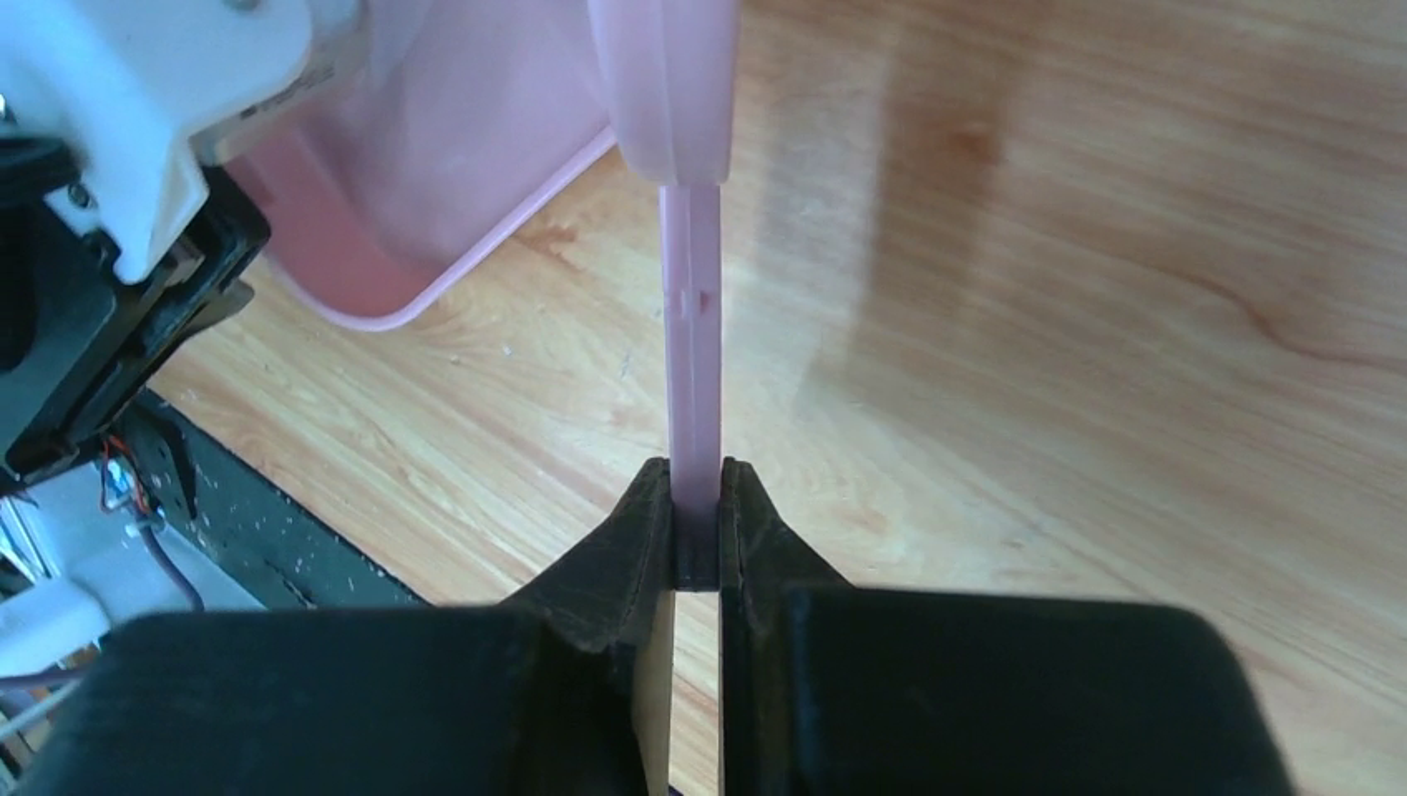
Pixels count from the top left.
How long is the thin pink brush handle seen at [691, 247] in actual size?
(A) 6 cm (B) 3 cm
(A) 6 cm
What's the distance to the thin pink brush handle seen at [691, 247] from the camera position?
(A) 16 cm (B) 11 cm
(B) 11 cm
